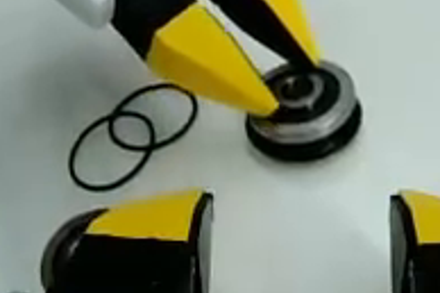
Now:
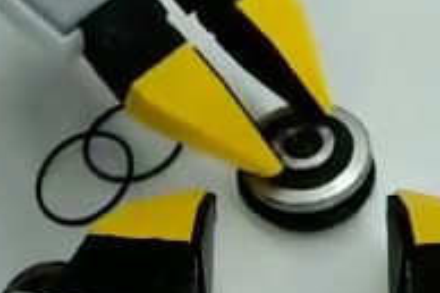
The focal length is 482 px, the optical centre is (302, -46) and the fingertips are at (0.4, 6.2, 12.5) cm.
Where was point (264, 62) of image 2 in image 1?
[262, 24]
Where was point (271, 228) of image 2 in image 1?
[276, 168]
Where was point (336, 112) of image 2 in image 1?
[324, 64]
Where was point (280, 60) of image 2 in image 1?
[275, 20]
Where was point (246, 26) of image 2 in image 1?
out of view
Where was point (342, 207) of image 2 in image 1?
[332, 138]
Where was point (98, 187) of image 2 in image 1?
[124, 157]
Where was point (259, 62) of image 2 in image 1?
[258, 24]
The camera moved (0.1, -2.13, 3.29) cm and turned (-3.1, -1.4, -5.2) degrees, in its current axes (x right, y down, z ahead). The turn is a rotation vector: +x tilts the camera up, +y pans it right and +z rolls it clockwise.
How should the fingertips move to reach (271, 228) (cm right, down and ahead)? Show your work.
Match in image 1: (276, 168)
Lens distortion: too large to triangulate
Depth by eye ~ 13.5 cm
Right of the camera ~ -1.0 cm
Down from the camera ~ 8.7 cm
Offset = (right, down, depth) - fingertips = (-1.0, 8.7, 13.5) - (0.4, 6.2, 12.5) = (-1.4, 2.5, 1.0) cm
Between the fingers? no
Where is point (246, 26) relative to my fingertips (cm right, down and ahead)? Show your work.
Match in image 1: out of view, so can't triangulate
Depth by eye ~ 14.2 cm
Right of the camera = (x - centre x) * depth / focal length = (246 - 302) * 14.2 / 482 = -1.6 cm
Down from the camera = (y - centre y) * depth / focal length = (26 - (-46)) * 14.2 / 482 = 2.1 cm
Offset = (right, down, depth) - fingertips = (-1.6, 2.1, 14.2) - (0.4, 6.2, 12.5) = (-2.0, -4.1, 1.7) cm
Between the fingers? no
